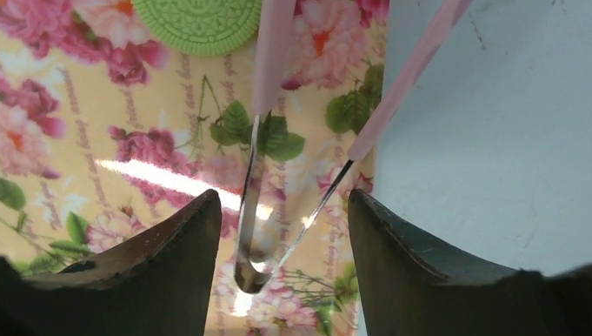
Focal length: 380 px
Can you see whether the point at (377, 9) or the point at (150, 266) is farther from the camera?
point at (377, 9)
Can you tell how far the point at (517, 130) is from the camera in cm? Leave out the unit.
15.5
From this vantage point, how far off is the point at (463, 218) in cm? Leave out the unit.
17.7
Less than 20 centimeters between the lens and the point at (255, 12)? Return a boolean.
true
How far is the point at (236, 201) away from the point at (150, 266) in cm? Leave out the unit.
8.6
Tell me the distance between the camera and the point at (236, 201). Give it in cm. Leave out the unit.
16.3
